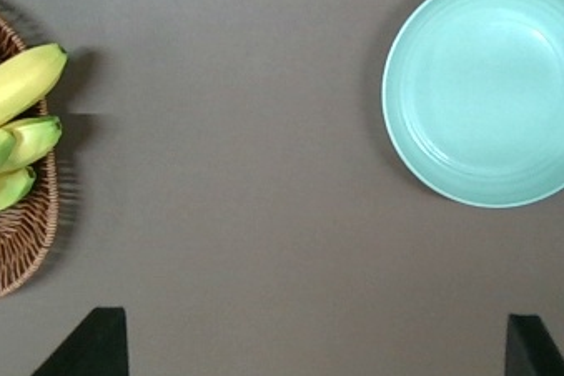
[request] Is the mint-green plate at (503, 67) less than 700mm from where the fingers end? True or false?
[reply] True
